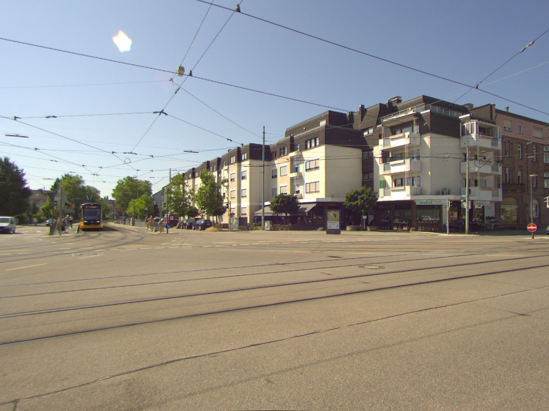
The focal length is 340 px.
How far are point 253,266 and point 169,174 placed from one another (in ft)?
165

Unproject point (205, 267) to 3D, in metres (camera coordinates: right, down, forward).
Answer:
(-1.99, 1.72, 9.69)

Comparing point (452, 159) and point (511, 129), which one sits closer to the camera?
point (452, 159)

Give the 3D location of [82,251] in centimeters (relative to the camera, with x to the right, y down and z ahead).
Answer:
(-810, 186, 1417)

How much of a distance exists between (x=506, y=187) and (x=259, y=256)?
42.0 metres

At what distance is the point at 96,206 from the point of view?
141ft

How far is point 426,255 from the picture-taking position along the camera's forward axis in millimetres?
12858

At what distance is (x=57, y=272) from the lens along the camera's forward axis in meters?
8.99

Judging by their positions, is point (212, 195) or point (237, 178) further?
point (237, 178)

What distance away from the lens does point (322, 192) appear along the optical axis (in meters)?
41.3

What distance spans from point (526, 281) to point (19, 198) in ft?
313

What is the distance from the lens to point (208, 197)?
43.9 meters

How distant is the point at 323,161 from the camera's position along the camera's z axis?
41278 mm

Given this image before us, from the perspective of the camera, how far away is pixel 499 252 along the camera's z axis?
13713 mm

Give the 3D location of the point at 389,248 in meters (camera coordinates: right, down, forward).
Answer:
(5.21, 1.87, 15.29)

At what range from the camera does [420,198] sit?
1393 inches

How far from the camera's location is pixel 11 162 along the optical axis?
260ft

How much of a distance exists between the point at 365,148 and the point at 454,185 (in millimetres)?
11358

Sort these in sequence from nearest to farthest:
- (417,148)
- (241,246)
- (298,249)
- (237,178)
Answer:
(298,249) < (241,246) < (417,148) < (237,178)

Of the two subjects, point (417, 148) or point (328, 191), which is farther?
point (328, 191)

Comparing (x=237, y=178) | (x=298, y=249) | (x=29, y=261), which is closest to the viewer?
(x=29, y=261)

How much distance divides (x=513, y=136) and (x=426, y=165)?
18.2 meters

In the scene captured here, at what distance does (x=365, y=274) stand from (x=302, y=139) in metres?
37.8
